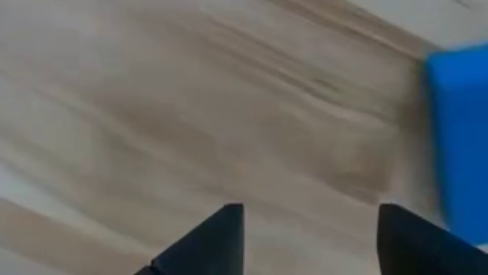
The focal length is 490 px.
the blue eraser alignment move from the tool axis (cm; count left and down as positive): -4.1, -1.5
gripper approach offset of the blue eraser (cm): 1.7
